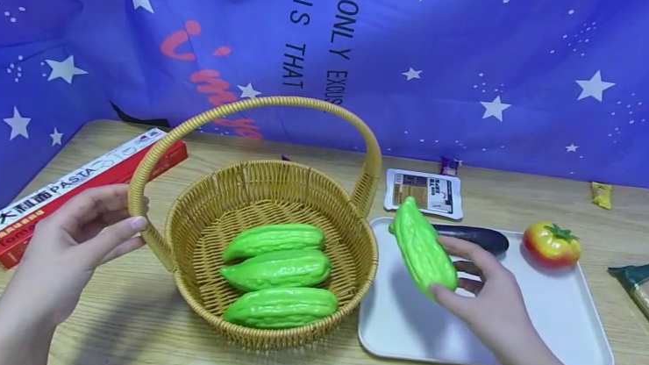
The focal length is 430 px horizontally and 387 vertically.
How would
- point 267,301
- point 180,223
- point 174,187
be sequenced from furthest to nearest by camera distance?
point 174,187, point 180,223, point 267,301

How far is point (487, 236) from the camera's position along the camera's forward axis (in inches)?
22.55

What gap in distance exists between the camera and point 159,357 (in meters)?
0.482

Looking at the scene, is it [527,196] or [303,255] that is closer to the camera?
[303,255]

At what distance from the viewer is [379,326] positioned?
0.508 m

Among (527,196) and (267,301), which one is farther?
(527,196)

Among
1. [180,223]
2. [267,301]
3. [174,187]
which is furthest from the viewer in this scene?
[174,187]

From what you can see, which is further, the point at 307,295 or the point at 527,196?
the point at 527,196

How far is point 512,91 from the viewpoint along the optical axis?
597 mm

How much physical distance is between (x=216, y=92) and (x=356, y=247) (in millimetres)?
311

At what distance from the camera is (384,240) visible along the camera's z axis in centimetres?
59.3

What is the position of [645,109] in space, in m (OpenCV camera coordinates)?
(0.474, -0.120, 0.593)

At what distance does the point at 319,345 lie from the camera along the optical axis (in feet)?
1.638

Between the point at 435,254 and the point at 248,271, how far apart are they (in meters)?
0.215

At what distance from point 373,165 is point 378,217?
169 mm

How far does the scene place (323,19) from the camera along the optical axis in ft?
1.707

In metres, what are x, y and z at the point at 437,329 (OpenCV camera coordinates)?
(0.136, 0.197, 0.512)

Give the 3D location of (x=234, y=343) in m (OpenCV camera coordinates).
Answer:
(-0.099, 0.199, 0.494)

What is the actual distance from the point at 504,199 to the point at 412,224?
0.302 m

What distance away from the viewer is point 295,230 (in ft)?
1.807

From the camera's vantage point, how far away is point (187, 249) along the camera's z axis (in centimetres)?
55.5

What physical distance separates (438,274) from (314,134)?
1.216ft

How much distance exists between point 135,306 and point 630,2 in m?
0.708
